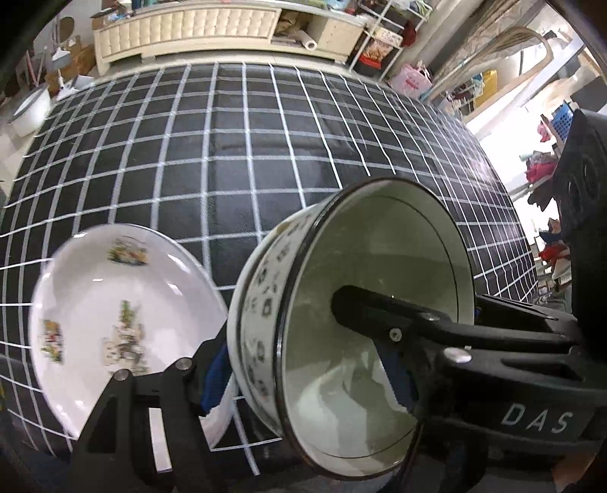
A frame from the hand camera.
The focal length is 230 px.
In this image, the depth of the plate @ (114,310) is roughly 5.0 inches.
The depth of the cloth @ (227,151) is 9.1 inches.
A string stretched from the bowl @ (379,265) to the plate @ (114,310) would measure 7.3 inches.
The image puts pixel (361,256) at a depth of 4.1 inches.
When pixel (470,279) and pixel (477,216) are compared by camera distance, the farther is pixel (477,216).
